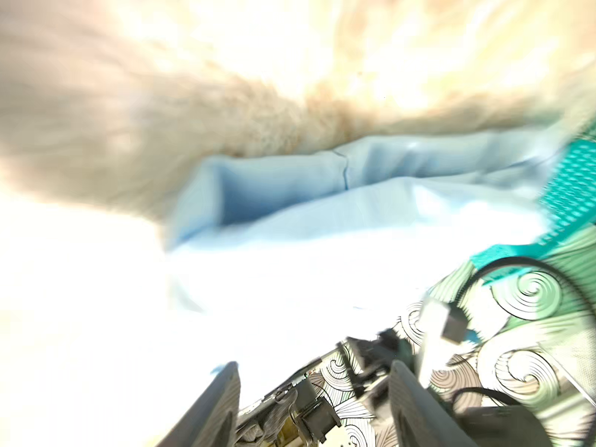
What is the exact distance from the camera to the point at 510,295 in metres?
0.649

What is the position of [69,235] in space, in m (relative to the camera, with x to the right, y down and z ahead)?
(-0.059, 0.003, 0.069)

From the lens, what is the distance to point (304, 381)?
0.639 metres

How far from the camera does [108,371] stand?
0.422 feet

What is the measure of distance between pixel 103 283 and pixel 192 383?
15.9cm

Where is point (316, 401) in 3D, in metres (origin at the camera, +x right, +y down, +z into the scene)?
(0.047, 0.411, 0.611)

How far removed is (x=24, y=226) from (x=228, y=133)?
50 millimetres

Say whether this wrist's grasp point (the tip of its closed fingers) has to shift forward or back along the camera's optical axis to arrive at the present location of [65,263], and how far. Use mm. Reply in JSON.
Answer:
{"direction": "back", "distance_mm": 19}

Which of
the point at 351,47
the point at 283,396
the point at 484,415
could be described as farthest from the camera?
the point at 283,396

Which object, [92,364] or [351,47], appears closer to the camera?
[351,47]

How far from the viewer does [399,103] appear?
0.322ft

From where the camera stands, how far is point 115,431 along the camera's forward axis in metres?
0.198

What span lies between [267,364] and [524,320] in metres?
0.766

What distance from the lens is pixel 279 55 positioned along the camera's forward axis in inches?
2.46

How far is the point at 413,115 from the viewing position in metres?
0.109

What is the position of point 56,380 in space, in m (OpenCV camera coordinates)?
(-0.101, 0.062, 0.111)

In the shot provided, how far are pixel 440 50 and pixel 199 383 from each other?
257mm

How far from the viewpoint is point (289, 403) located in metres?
0.600

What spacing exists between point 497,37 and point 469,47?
0.017m

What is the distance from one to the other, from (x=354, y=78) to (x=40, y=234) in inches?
3.65

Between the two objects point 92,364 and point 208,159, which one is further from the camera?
point 92,364

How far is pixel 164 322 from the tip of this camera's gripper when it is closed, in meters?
0.075

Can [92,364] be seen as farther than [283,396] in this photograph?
No

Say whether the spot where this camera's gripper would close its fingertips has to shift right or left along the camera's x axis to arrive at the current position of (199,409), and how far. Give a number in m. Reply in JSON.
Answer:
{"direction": "left", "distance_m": 0.033}

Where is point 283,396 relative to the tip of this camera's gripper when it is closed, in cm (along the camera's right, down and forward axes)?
(-3.9, 34.2, 51.7)

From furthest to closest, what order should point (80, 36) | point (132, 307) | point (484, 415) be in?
point (484, 415), point (132, 307), point (80, 36)

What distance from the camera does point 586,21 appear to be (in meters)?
0.131
